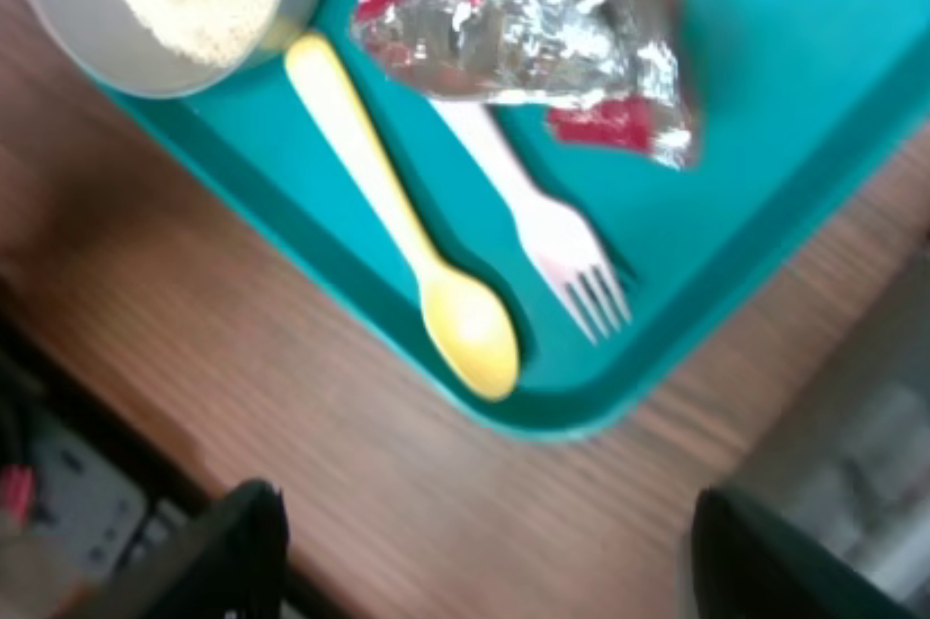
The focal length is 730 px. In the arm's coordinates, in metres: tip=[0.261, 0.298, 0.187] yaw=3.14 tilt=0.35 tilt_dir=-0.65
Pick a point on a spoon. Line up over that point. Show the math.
Spoon: at (465, 314)
Where the gripper would land: (630, 239)
Gap right in the image ≈ -0.062 m
Gap up in the image ≈ -0.031 m
Image right, in the arm's axes = (cos(yaw), sin(yaw)) = (cos(3.14), sin(3.14)) = (-1.000, 0.002)
Image up, in the arm's axes = (-sin(yaw), cos(yaw)) = (-0.002, -1.000)
Move = gap right × image right + gap up × image up = -0.062 × (-1.000, 0.002) + (-0.031) × (-0.002, -1.000) = (0.062, 0.031) m
Target = tip + move = (0.261, 0.298) + (0.062, 0.031) = (0.323, 0.329) m
Distance to move = √(0.062² + 0.031²) = 0.069 m
Lined up before the move (within 0.02 m)? 0.069 ≥ 0.02, so no
